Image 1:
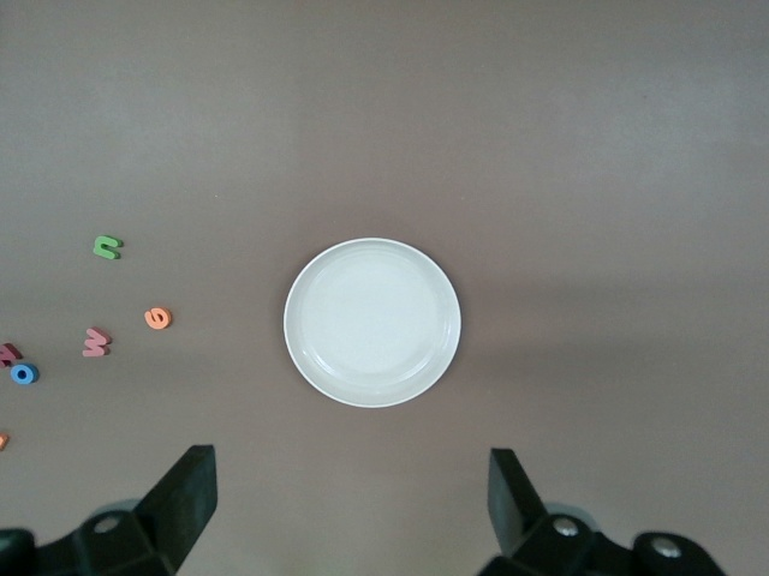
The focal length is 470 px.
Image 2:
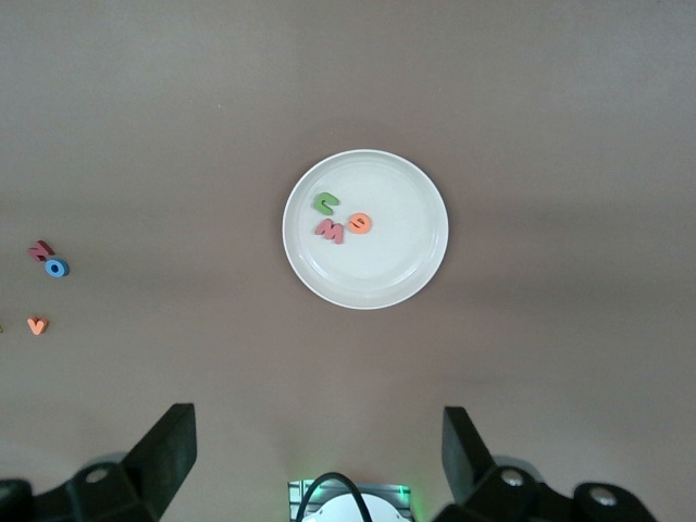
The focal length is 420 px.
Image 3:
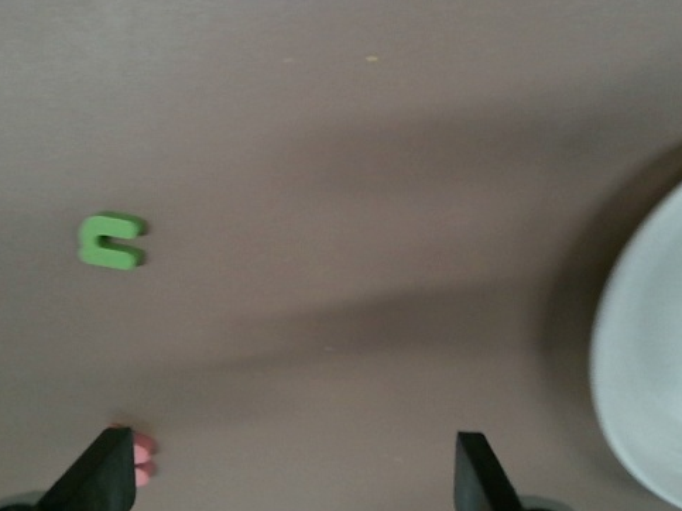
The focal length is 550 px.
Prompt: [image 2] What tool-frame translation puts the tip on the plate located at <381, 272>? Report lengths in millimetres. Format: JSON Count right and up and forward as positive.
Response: {"right_mm": 53, "up_mm": 3, "forward_mm": 380}

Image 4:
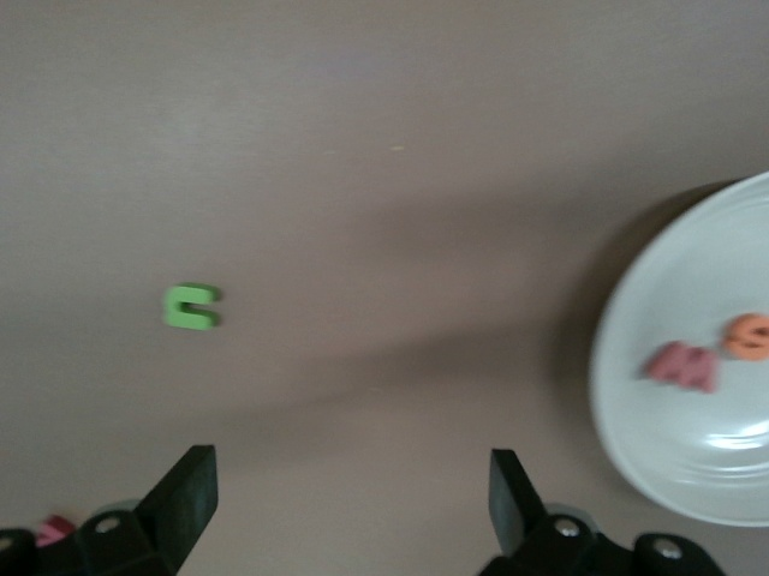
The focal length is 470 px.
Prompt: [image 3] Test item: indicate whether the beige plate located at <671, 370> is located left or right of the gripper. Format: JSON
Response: {"estimate": "right"}

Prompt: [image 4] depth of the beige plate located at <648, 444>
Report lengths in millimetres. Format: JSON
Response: {"estimate_mm": 260}

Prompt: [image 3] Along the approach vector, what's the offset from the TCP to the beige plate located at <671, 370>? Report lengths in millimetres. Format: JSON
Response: {"estimate_mm": 88}

